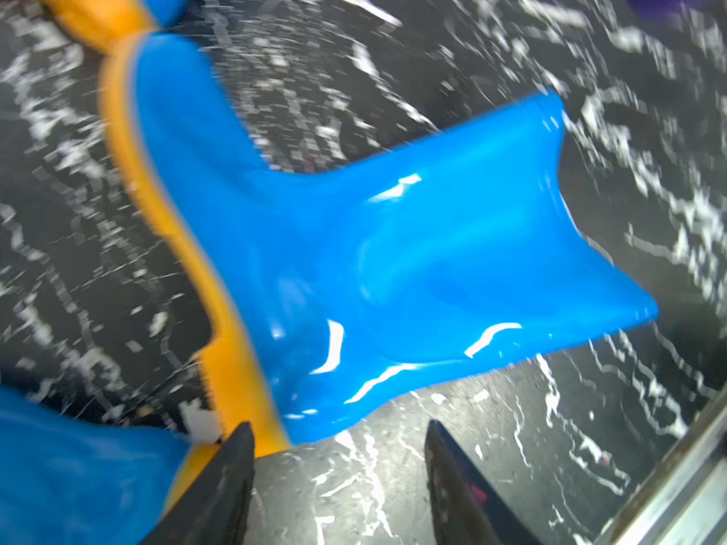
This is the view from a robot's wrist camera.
Which object has the greater depth, point [210, 453] or point [547, 379]?
Answer:
point [547, 379]
which is nearer, point [555, 19] or point [103, 241]
Answer:
point [103, 241]
Distance from camera: which is greater, point [290, 506] or point [540, 406]?
Answer:
point [540, 406]
